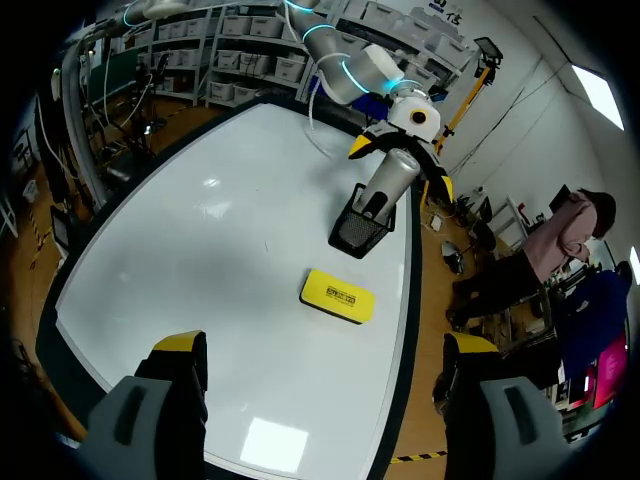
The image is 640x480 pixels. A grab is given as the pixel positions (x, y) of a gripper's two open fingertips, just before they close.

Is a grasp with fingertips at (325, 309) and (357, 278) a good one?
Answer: No

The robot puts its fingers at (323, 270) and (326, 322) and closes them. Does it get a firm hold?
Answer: Yes

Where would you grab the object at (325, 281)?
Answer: [[344, 332], [355, 282]]

